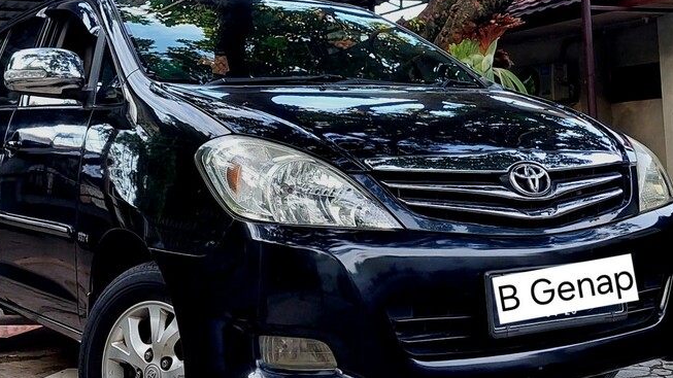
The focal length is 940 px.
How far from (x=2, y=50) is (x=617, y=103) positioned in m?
8.04

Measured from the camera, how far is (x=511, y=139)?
8.68 ft

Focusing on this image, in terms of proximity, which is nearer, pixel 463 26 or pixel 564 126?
pixel 564 126

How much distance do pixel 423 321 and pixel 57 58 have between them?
62.3 inches

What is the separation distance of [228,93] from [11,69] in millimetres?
871

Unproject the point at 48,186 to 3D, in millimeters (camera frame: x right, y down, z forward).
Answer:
(-983, -7, 3198)

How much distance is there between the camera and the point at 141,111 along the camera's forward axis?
276 cm

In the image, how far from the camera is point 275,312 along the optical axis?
223 centimetres

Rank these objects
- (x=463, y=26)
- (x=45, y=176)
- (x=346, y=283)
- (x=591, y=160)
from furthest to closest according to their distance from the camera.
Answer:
(x=463, y=26)
(x=45, y=176)
(x=591, y=160)
(x=346, y=283)

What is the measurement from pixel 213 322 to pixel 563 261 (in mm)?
909

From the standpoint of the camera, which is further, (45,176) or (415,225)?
(45,176)

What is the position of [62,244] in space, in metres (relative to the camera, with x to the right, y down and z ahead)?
(-0.91, 0.19, 3.11)

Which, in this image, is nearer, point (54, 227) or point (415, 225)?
point (415, 225)

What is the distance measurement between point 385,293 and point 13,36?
2791 millimetres

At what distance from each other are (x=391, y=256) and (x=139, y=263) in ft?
3.07

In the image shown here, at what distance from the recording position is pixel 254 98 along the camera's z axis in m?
2.74

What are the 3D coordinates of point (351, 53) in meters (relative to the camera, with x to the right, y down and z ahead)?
(0.06, -0.51, 3.56)

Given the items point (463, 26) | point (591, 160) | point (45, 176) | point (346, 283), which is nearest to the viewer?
point (346, 283)

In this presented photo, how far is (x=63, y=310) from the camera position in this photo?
10.6 ft

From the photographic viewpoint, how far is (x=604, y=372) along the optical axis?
8.27ft

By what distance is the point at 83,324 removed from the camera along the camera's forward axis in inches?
121

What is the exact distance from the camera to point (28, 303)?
354 cm

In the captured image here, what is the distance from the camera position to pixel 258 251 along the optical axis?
224cm
